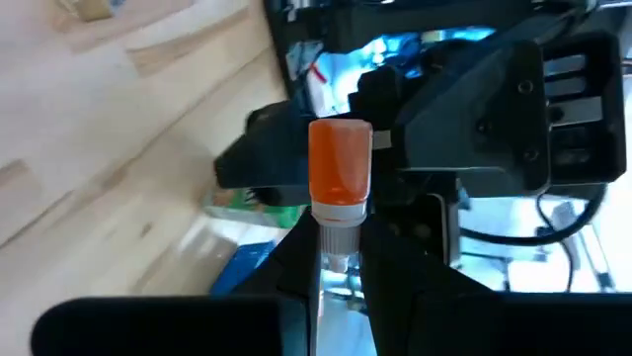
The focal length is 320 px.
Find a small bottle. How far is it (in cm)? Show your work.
Pixel: (341, 136)
Edge pixels: (335, 271), (341, 119)
Apparent span = sqrt((341 - 335)**2 + (271 - 119)**2) = 152 px
Real span ~ 4.9 cm
Depth = focal length * real span / apparent span = 320 * 4.9 / 152 = 10.3 cm
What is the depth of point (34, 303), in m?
0.25
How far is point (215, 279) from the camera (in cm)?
45.5
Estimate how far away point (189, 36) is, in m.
0.38
